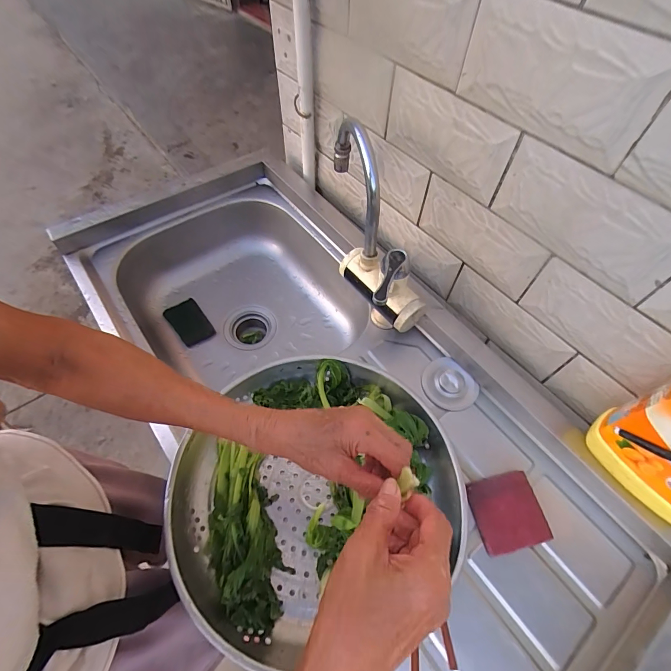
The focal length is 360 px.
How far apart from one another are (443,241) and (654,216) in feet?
0.897

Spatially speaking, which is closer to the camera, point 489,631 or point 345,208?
point 489,631

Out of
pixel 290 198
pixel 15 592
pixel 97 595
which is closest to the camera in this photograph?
pixel 15 592

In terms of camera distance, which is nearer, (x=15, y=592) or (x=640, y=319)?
(x=15, y=592)

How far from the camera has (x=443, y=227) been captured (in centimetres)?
55.7

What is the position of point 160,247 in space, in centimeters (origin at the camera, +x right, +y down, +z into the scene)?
(-36.3, -18.3, 73.9)

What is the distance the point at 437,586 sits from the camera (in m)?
0.186

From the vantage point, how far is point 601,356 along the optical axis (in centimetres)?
45.4

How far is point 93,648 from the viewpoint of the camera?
11.46 inches

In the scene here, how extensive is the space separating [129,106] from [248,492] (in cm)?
272.6

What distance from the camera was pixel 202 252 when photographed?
790mm

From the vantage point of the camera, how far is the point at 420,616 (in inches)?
7.20

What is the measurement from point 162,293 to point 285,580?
0.593m

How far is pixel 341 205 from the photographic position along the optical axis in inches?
29.25

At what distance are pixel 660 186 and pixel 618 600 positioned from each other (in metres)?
0.460

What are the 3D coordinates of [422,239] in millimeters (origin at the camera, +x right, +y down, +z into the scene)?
(149, -165, 611)

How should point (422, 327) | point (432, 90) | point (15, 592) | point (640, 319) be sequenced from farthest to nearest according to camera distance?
point (422, 327) > point (432, 90) > point (640, 319) > point (15, 592)

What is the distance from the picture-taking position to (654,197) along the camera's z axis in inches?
13.04

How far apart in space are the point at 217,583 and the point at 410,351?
403 mm

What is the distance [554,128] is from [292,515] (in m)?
0.521

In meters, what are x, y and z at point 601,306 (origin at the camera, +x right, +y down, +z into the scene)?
(0.315, -0.035, 0.421)

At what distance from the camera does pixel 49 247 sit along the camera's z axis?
1.666 m

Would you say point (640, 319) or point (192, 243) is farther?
point (192, 243)
